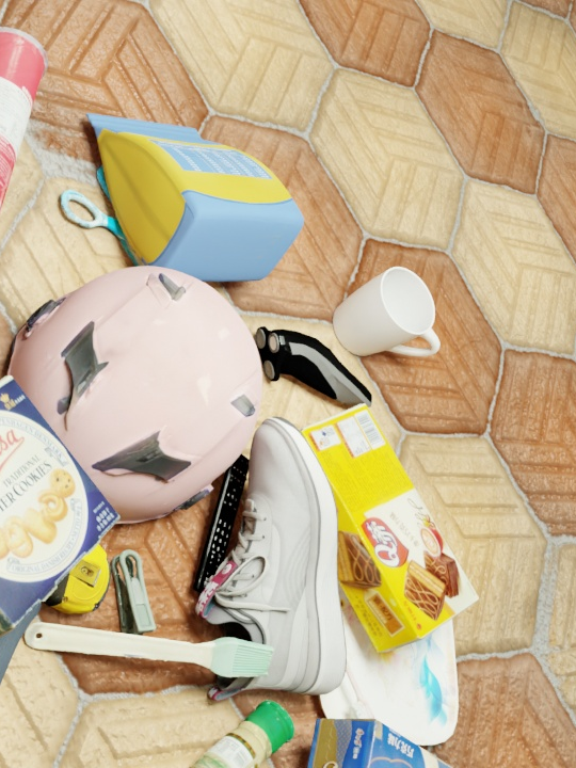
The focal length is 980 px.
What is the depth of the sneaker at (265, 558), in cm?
89.4
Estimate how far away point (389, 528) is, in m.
0.96
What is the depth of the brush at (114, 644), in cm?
83.3
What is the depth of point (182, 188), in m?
0.96
